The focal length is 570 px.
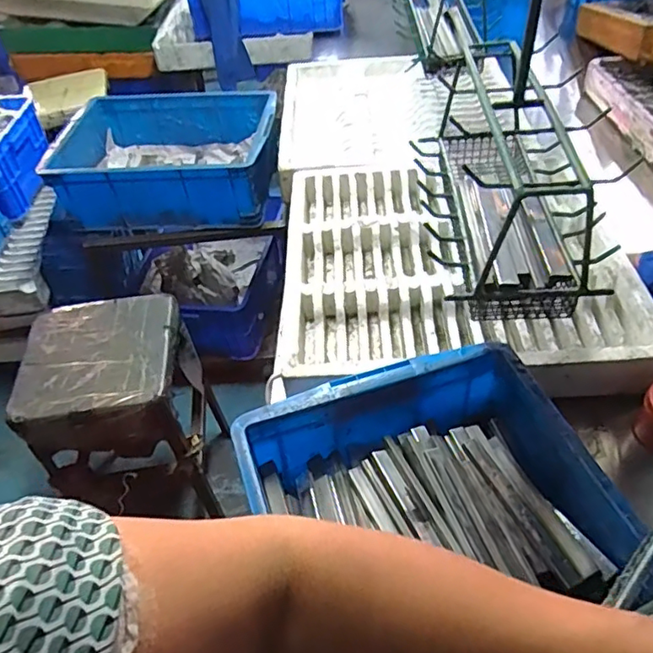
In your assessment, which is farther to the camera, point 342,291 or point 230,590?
point 342,291

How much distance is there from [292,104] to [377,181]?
408mm

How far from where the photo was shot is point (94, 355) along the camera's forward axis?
1.057 metres

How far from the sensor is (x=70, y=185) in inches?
47.98

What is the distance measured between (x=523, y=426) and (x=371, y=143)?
0.749m

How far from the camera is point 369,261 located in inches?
40.51

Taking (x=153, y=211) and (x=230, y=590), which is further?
(x=153, y=211)

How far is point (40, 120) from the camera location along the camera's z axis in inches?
67.21

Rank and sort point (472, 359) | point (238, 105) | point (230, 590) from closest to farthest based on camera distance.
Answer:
point (230, 590)
point (472, 359)
point (238, 105)

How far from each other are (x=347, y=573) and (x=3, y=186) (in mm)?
1527

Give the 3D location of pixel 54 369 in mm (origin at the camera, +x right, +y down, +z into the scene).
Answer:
(-495, 78, 1038)

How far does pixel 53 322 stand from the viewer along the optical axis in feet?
3.653

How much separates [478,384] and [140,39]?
6.227ft

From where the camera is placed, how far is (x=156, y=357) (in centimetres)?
104.8

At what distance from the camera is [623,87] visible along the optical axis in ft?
4.299

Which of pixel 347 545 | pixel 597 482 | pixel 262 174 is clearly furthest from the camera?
pixel 262 174

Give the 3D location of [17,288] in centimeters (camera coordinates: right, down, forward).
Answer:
(-74.4, -9.0, 137.3)

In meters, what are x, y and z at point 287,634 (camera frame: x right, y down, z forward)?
(-0.016, 0.128, 0.237)

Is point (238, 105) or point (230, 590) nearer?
point (230, 590)

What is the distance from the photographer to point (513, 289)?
54.5 cm

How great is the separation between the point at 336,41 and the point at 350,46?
53 mm

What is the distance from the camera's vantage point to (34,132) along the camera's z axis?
160.9 cm

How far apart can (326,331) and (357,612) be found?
2.244ft
